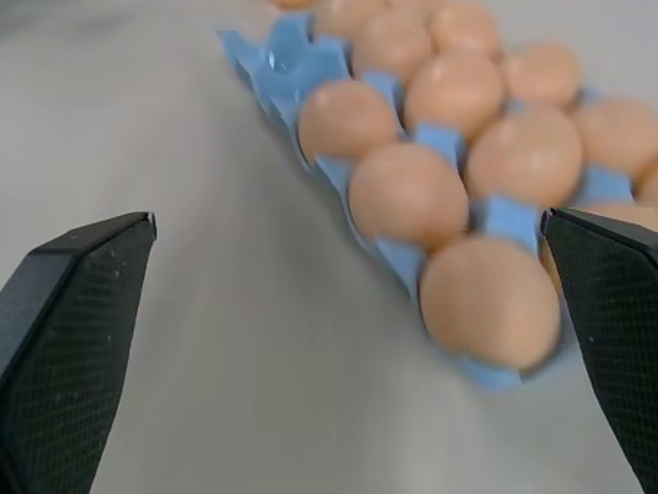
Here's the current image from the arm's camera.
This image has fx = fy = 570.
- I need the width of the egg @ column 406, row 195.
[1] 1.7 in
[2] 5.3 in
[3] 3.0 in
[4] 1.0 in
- 1
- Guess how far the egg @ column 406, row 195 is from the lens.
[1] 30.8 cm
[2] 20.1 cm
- 2
